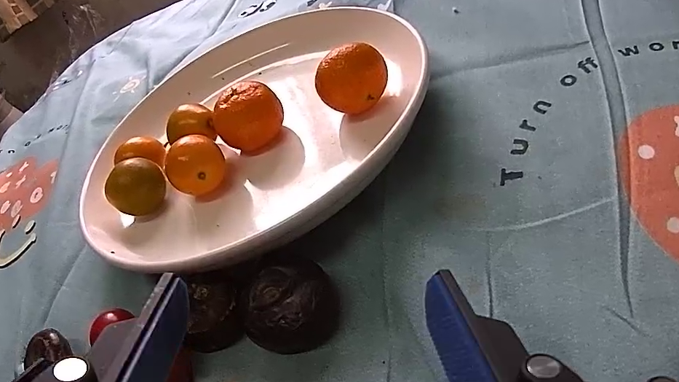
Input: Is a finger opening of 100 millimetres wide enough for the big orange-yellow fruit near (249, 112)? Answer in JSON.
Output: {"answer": true}
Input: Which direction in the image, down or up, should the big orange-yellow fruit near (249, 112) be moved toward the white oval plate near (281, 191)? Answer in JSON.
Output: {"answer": "down"}
